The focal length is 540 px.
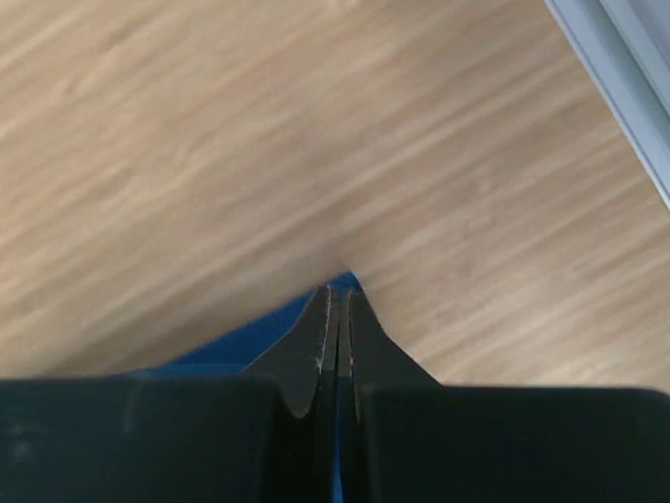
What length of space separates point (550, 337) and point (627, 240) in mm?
41

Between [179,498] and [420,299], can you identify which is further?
[420,299]

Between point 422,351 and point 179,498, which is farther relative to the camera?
point 422,351

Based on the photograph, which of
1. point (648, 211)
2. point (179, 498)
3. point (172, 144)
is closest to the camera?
point (179, 498)

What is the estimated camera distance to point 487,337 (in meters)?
0.18

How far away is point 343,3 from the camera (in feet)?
0.61

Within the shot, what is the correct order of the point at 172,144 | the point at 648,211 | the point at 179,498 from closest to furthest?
1. the point at 179,498
2. the point at 648,211
3. the point at 172,144

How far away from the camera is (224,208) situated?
194 mm

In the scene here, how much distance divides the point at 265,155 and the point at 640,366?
0.14 metres

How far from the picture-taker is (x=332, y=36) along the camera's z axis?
0.19 meters

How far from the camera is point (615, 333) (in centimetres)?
17.6

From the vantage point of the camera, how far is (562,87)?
17.7 centimetres

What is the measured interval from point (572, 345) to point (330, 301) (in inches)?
3.65

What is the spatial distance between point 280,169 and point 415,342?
0.250 ft

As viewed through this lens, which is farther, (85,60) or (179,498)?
(85,60)

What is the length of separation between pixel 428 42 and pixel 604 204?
0.08 m

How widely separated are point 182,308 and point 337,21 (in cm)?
11.6

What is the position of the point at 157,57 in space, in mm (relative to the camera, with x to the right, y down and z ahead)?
(-65, -71, 198)

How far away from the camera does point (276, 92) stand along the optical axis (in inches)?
7.53

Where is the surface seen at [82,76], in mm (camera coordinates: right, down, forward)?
(-94, -65, 202)

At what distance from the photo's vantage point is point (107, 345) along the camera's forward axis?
20.2 cm

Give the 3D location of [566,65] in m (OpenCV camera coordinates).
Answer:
(0.077, -0.062, 0.176)

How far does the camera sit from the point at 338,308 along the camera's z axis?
0.418 ft
